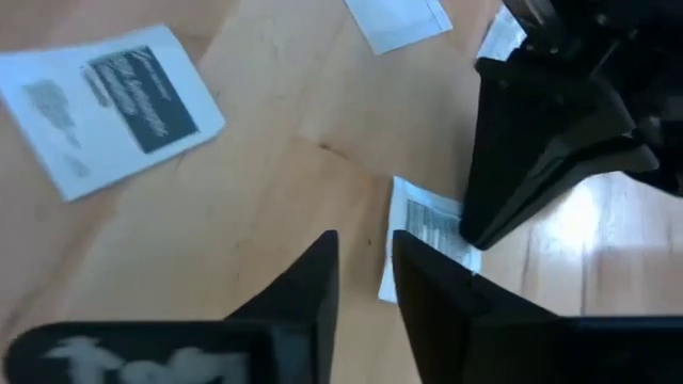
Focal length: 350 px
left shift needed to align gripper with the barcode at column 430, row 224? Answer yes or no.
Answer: no
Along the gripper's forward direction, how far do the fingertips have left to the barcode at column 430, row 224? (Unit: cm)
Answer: Estimated 4.7 centimetres.
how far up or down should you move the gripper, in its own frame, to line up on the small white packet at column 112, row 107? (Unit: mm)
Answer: The gripper should go 41 millimetres up.
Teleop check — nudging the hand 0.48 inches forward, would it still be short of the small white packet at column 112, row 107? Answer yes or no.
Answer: yes
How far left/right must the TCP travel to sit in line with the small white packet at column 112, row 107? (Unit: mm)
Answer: 88 millimetres to the left or so.
